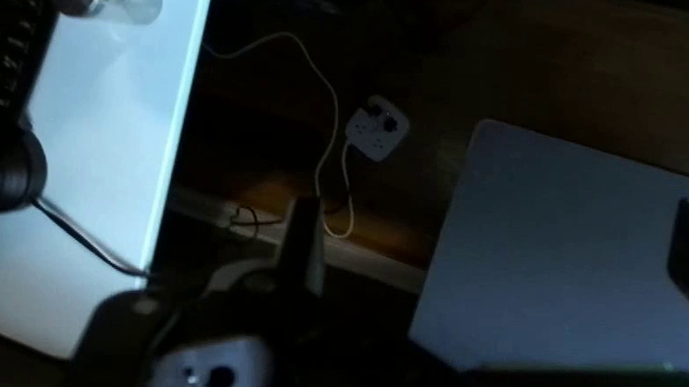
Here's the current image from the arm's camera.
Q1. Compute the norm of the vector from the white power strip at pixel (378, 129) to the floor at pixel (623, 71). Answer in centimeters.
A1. 45 cm

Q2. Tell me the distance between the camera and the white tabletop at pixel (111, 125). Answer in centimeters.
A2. 57 cm

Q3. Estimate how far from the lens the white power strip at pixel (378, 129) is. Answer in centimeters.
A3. 122 cm

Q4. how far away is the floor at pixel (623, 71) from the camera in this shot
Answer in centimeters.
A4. 111 cm

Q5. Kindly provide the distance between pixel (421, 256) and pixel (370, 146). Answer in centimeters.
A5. 24 cm

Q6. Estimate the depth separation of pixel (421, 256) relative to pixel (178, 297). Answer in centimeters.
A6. 114 cm

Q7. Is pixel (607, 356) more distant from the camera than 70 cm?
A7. Nope

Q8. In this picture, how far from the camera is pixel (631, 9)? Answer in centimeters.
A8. 109 cm

